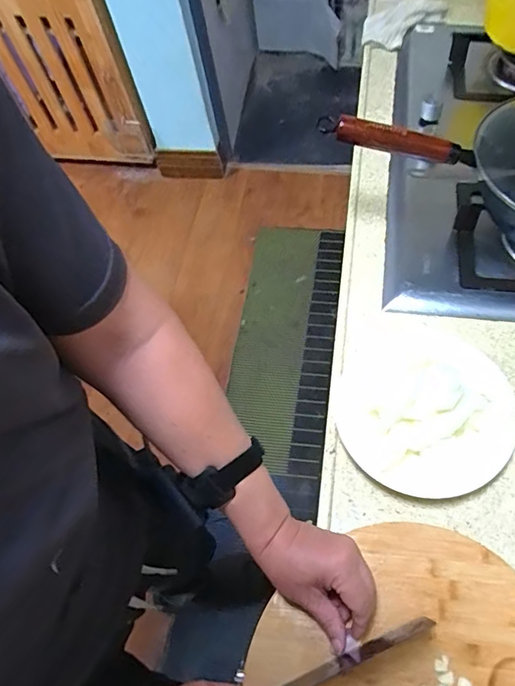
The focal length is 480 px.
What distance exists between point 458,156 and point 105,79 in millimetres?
1575

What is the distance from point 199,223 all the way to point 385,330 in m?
1.49

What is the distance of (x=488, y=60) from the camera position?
3.062 ft

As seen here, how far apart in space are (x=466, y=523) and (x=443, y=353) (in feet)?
0.69

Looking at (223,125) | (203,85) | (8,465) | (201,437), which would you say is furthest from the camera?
(223,125)

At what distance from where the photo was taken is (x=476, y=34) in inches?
36.69

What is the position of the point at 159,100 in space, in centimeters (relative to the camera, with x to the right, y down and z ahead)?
(-32.5, -84.9, 190.0)

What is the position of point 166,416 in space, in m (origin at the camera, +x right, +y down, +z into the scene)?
(-0.071, 0.063, 0.406)

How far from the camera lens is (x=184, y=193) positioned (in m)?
2.11

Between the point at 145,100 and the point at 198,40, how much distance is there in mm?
288

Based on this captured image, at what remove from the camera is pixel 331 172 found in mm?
2029

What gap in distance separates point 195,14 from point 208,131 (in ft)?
1.30

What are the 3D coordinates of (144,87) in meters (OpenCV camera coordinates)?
(-0.370, -0.875, 1.874)

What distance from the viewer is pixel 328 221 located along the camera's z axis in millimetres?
1870

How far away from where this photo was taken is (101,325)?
14.70 inches

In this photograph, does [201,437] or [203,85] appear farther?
[203,85]

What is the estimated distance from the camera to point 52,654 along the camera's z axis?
1.147ft

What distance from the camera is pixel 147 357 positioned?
1.303 feet

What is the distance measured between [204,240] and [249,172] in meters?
0.38

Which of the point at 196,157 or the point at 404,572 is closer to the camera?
the point at 404,572

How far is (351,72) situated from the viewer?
7.823ft

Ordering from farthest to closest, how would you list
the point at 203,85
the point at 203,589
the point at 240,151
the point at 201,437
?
1. the point at 240,151
2. the point at 203,85
3. the point at 203,589
4. the point at 201,437

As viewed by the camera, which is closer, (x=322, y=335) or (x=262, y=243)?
(x=322, y=335)
